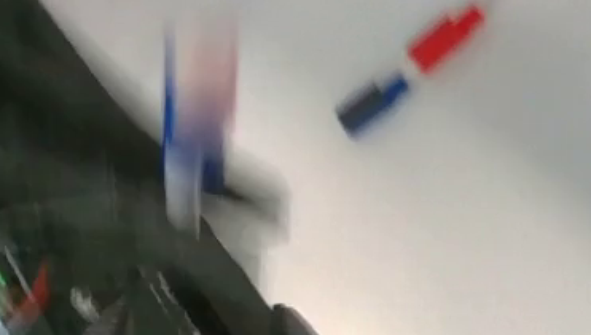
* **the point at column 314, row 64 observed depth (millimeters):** 363
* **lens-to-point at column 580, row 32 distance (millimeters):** 302
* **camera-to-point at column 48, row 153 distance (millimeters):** 156
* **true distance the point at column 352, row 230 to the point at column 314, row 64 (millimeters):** 90
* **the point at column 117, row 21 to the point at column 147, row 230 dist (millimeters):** 297
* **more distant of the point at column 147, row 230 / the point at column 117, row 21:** point at column 117, row 21
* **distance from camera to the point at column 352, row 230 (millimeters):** 330
